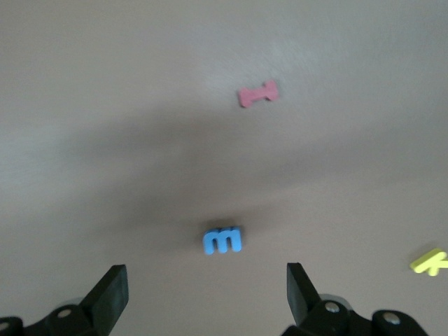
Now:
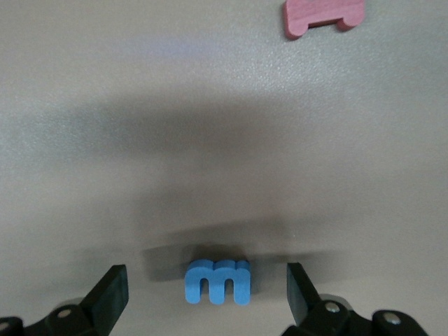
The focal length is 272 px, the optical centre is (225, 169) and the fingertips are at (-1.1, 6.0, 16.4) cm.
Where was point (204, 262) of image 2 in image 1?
[213, 230]
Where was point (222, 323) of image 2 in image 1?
[227, 263]
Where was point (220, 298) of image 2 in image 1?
[225, 248]
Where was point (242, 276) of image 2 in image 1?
[235, 234]
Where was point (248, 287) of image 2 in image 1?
[239, 240]
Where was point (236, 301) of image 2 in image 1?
[233, 249]
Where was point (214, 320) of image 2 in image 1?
[223, 262]
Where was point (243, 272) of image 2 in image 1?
[235, 232]
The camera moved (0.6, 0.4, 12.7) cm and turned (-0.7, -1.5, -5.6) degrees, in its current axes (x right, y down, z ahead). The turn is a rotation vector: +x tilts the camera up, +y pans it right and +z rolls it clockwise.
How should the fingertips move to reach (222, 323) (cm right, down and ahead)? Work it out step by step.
Same point in image 1: (227, 263)
Lens distortion: small
With the camera's turn undone = (227, 263) rotated by (0.7, 1.5, 5.6) degrees = (225, 259)
Shift in y = 259 - 323 = -64 px
Pixels from centre = 259 - 169 = 90 px
Depth = (focal length * move down - pixels from centre * move ahead) / shift = (272 * 0.4 - 90 * 12.7) / (-64) = (108.8 - 1143) / (-64) = -1034.2 / (-64) = 16.2 cm
Right of the camera = (x - centre x) * depth / focal length = (222 - 225) * 16.2 / 272 = -0.2 cm
Down from the camera = (y - centre y) * depth / focal length = (323 - 169) * 16.2 / 272 = 9.2 cm
Offset = (right, down, depth) - fingertips = (-0.2, 9.2, 16.2) - (-1.1, 6.0, 16.4) = (0.9, 3.2, -0.2) cm
Is that point where the fingertips would close? no
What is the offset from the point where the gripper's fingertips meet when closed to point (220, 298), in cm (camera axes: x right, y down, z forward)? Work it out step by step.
Same point in image 1: (225, 248)
Lens distortion: small
With the camera's turn undone = (225, 248) rotated by (0.7, 1.5, 5.6) degrees = (225, 244)
Shift in y = 244 - 298 = -54 px
Pixels from centre = 244 - 169 = 75 px
Depth = (focal length * move down - pixels from centre * move ahead) / shift = (272 * 0.4 - 75 * 12.7) / (-54) = (108.8 - 952.5) / (-54) = -843.7 / (-54) = 15.6 cm
Right of the camera = (x - centre x) * depth / focal length = (220 - 225) * 15.6 / 272 = -0.3 cm
Down from the camera = (y - centre y) * depth / focal length = (298 - 169) * 15.6 / 272 = 7.4 cm
Offset = (right, down, depth) - fingertips = (-0.3, 7.4, 15.6) - (-1.1, 6.0, 16.4) = (0.8, 1.4, -0.8) cm
Is that point where the fingertips would close? maybe
